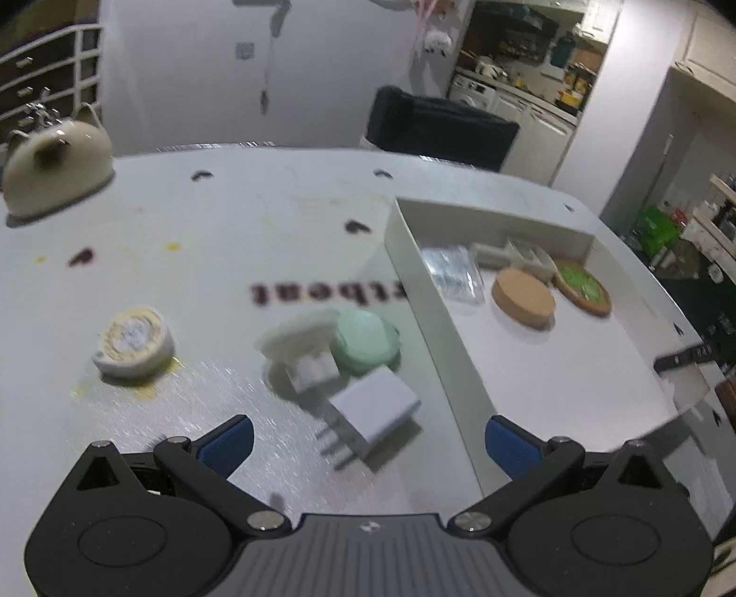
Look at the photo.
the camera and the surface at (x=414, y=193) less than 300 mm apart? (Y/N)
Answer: N
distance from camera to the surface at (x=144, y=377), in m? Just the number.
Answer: 0.192
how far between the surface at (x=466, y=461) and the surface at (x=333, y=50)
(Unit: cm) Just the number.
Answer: 111.6
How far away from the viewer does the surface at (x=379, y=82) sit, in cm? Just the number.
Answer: 98.3
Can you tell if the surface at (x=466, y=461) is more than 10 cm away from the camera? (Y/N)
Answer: Y
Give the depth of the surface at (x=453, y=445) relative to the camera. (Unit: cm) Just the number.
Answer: 20.4
